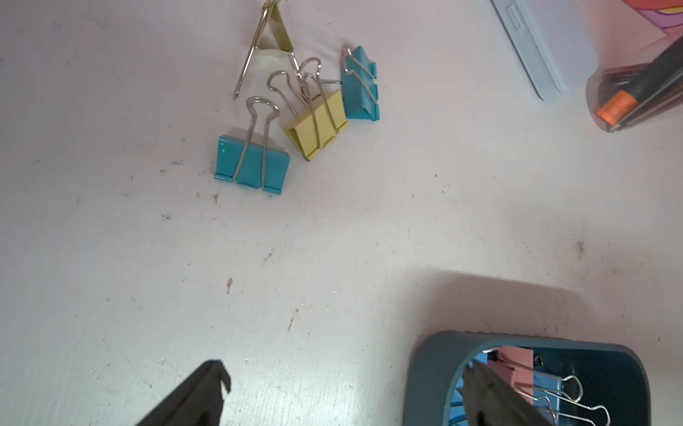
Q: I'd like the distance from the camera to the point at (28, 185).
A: Approximately 181 mm.
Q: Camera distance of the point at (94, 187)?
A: Approximately 193 mm.
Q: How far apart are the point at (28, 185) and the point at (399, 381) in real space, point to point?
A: Approximately 308 mm.
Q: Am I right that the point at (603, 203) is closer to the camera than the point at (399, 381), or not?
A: No.
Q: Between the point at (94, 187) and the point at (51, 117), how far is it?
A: Approximately 50 mm.
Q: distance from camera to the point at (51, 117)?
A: Approximately 188 mm.
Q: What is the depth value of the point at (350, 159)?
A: Approximately 258 mm.
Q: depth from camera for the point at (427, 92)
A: Approximately 292 mm.
